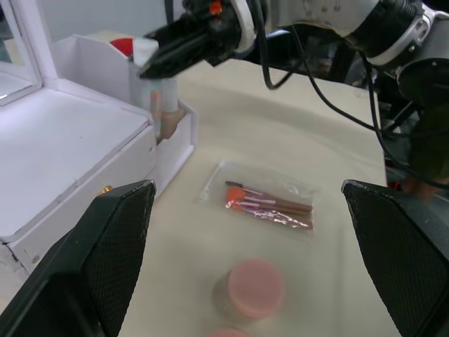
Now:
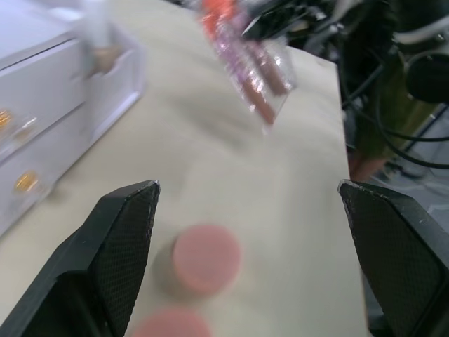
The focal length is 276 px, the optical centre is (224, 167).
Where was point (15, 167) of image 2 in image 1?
hidden
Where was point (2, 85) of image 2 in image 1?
[110, 168]
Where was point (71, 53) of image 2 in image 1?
[149, 133]
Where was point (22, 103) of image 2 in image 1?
[120, 177]
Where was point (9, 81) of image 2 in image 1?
[114, 164]
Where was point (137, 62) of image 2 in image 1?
[192, 122]
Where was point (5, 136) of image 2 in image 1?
hidden
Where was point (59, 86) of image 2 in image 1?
[142, 159]
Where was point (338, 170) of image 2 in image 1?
hidden
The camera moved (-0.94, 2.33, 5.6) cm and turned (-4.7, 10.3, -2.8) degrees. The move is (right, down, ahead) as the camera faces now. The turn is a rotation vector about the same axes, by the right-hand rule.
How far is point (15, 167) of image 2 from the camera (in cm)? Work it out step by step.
Same point in image 1: hidden, so can't triangulate
Depth by eye ≈ 17.6 cm
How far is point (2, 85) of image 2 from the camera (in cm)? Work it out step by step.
Same point in image 1: (110, 168)
Lens distortion: small
Without the rotation = (110, 168) rotated by (4.7, -10.3, 2.8) degrees = (47, 137)
Disparity in y = 137 - 85 = 52 px
Pixels from centre = 137 - 167 = -30 px
Depth = (focal length * move down - pixels from centre * move ahead) / disparity = (276 * 2.33 - (-30) * 5.6) / 52 = (643.08 - (-168)) / 52 = 811.08 / 52 = 15.6 cm
